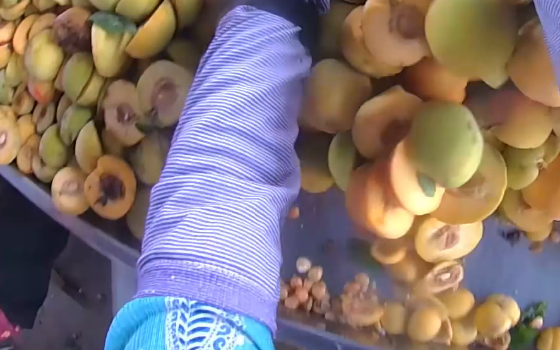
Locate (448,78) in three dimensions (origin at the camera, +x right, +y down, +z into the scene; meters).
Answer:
(0.125, -0.071, 0.262)

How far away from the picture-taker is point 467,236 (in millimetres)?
310

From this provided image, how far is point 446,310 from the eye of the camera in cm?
32.3

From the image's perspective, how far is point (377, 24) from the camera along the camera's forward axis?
9.71 inches

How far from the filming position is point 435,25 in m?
0.22

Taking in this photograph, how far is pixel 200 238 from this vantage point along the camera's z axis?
0.19 metres

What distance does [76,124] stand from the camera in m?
0.43

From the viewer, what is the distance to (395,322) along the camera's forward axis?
0.34 m

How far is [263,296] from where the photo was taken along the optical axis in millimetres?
182

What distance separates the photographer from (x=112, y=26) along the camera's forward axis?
0.37 m
